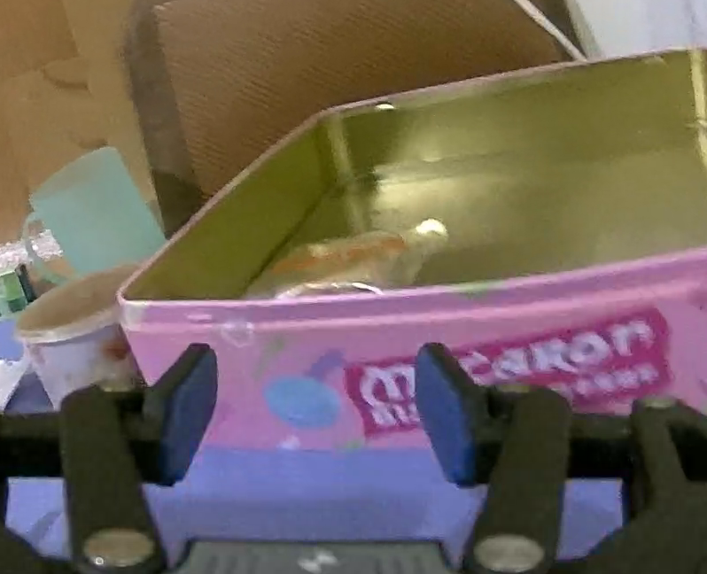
the spot at pixel (302, 238) depth from viewpoint (millimetres) ... 429
depth order the spot at pixel (543, 420) vs the spot at pixel (224, 454) - farther ... spot at pixel (224, 454)
the spot at pixel (680, 106) camera range (millimetres) ... 419
distance from camera to the spot at pixel (321, 382) (millimetres) ... 228
line length the spot at pixel (543, 420) to the spot at pixel (321, 382) (millimetres) ... 145
the spot at pixel (394, 560) z distance from camera (millimetres) ... 60
line length the spot at pixel (325, 263) to the spot at pixel (680, 106) (millimetres) ... 292
